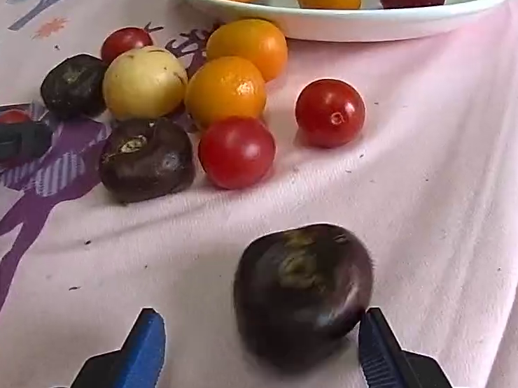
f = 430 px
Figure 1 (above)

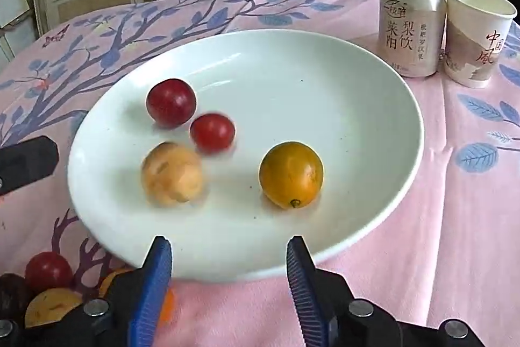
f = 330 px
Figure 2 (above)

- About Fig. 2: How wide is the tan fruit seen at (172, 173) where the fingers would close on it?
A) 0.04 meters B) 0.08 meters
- A) 0.04 meters
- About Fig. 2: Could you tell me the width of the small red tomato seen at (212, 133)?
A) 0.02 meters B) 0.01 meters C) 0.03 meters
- C) 0.03 meters
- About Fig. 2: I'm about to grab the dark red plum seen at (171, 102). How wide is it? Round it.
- 0.04 meters.
